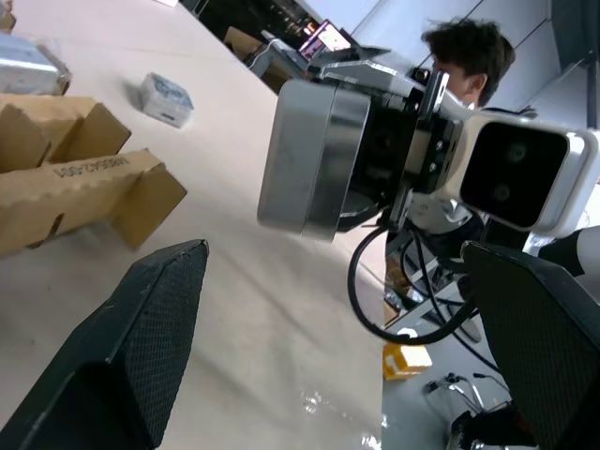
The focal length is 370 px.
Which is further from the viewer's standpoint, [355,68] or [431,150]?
[431,150]

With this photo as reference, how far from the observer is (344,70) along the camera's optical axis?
0.123 metres

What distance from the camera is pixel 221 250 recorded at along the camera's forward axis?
26.4 cm

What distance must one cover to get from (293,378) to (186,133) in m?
0.248

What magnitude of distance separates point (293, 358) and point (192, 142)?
0.740ft

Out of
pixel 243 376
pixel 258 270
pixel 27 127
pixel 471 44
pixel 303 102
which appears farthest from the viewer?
pixel 471 44

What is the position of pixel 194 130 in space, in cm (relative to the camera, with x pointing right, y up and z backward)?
(-10.8, 9.7, -37.1)

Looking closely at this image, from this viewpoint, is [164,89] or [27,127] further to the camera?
[164,89]

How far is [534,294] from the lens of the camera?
7.1 cm

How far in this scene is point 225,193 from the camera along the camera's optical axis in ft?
1.062

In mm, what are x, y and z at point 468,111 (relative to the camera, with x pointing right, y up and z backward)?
(78, 54, -172)

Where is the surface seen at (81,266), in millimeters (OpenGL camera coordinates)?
(-107, -20, -177)

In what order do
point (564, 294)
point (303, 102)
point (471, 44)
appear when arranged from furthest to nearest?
point (471, 44)
point (303, 102)
point (564, 294)

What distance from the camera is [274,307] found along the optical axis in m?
0.260

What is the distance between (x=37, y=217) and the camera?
0.153 metres

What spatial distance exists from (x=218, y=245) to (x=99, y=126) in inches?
4.21

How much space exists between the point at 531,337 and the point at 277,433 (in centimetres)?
15.5

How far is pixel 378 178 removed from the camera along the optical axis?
0.594ft

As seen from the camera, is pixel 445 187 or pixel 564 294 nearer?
pixel 564 294

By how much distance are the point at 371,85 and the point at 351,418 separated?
20.1 cm

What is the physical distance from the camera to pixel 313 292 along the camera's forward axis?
0.309 meters

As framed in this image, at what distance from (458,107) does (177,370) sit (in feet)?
0.536

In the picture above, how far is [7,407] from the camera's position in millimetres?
121
